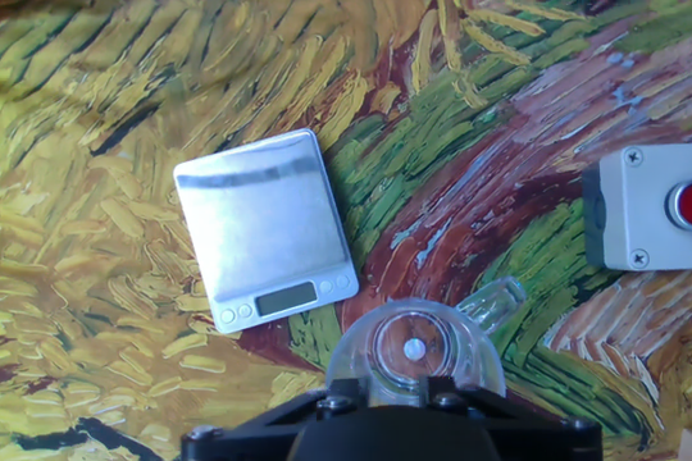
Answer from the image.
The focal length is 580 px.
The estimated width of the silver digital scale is 10.5 centimeters.
